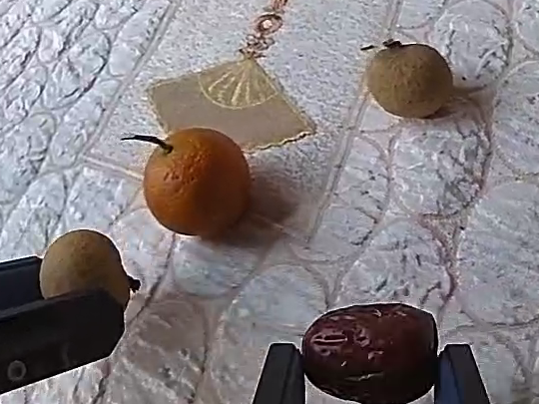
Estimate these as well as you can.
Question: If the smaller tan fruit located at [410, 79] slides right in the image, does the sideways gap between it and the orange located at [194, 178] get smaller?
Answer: no

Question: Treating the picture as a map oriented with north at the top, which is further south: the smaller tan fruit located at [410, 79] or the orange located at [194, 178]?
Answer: the orange

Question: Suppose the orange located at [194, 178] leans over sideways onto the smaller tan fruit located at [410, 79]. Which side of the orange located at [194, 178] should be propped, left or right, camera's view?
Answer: right

